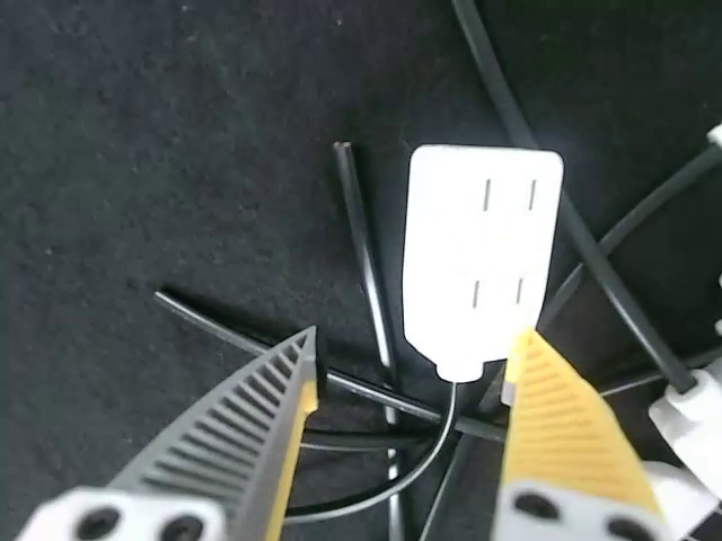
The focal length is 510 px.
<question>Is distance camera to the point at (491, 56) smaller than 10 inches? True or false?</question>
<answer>true</answer>
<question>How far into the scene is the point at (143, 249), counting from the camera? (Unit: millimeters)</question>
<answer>about 141 millimeters</answer>
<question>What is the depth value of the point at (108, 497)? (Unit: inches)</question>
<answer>about 3 inches</answer>
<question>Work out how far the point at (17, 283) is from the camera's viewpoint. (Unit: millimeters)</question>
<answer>about 146 millimeters</answer>
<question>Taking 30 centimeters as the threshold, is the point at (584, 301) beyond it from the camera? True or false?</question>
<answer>false</answer>
